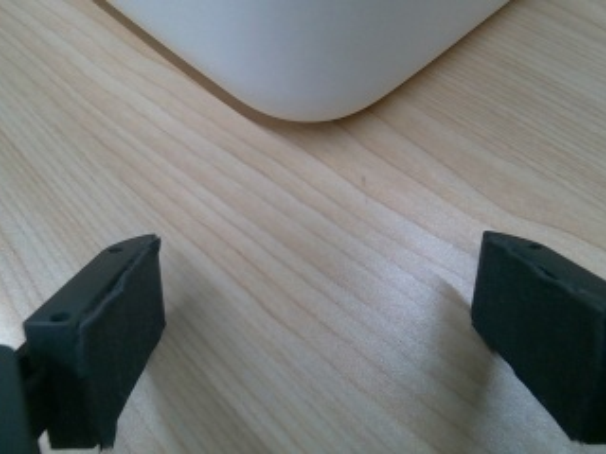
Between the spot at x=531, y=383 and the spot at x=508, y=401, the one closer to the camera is the spot at x=531, y=383.
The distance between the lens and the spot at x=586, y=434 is 6 cm.
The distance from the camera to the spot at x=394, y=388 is 10 cm.
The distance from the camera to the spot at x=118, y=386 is 7 cm.
